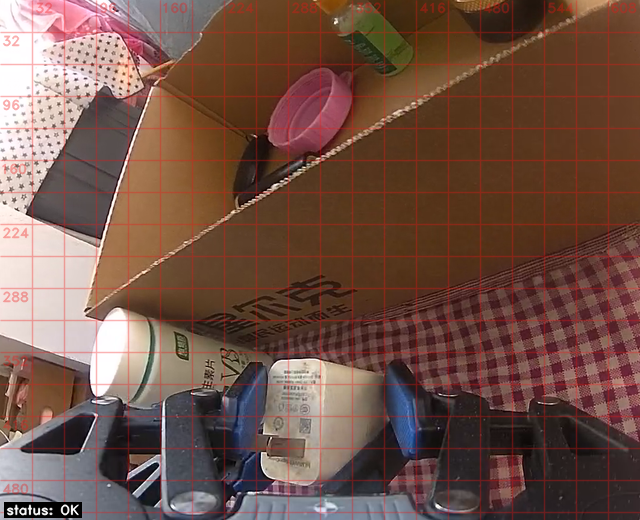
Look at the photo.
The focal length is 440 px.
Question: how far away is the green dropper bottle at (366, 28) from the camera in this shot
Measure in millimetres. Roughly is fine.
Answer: 255 millimetres or so.

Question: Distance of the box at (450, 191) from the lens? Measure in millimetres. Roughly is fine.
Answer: About 137 millimetres.

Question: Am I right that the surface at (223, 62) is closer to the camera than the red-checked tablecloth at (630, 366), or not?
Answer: No.

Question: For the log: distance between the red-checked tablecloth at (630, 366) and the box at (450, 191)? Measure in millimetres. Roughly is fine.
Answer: Somewhere around 95 millimetres.

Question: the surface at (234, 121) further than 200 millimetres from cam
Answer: Yes.

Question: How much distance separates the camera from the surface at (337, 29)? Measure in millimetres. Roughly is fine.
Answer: The depth is 262 millimetres.

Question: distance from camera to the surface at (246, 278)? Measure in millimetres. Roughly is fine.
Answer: 196 millimetres, roughly.

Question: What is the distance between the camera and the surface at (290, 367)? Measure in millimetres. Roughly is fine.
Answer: Around 131 millimetres.

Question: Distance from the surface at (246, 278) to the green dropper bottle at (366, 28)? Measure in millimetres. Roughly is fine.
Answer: The distance is about 175 millimetres.

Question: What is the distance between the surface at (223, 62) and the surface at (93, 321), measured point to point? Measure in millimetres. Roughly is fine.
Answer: Approximately 773 millimetres.

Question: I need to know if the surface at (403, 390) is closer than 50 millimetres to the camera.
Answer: No.

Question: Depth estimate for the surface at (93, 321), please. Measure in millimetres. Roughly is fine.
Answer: I'd say 900 millimetres.

